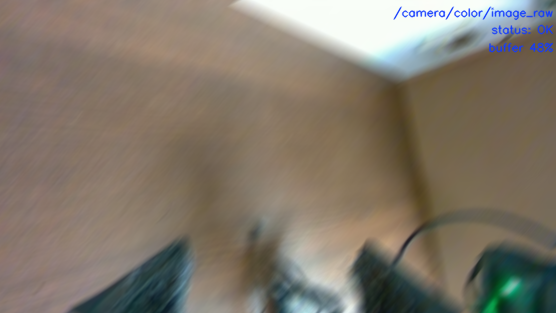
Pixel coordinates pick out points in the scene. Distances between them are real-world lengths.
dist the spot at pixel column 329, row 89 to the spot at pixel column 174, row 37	368 millimeters
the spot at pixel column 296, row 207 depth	499 millimeters
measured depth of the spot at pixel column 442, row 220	909 millimeters
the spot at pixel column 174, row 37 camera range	388 millimeters
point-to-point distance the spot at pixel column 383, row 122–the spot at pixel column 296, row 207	464 millimeters
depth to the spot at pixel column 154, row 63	361 millimeters
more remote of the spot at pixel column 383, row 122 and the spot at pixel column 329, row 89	The spot at pixel column 383, row 122
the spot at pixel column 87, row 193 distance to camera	286 millimeters
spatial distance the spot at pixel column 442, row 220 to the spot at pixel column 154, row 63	941 millimeters
